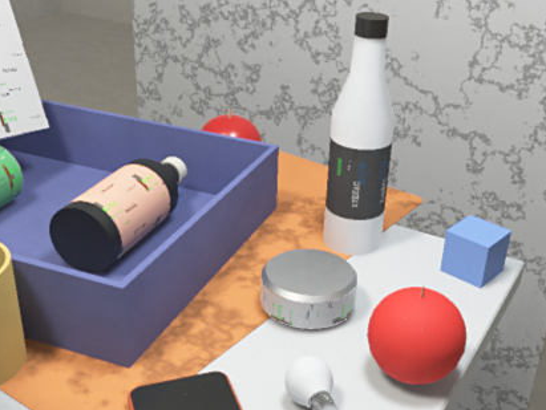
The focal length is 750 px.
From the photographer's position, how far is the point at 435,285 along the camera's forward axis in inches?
27.82

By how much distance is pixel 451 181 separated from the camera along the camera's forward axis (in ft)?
3.63

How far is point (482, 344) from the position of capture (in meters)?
0.65

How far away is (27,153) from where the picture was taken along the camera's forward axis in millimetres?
938

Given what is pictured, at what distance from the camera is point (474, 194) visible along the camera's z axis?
3.596 feet

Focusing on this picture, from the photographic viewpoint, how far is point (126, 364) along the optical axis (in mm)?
589

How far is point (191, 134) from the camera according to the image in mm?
832

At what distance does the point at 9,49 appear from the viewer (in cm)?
82.4

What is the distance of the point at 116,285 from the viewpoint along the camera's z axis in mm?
558
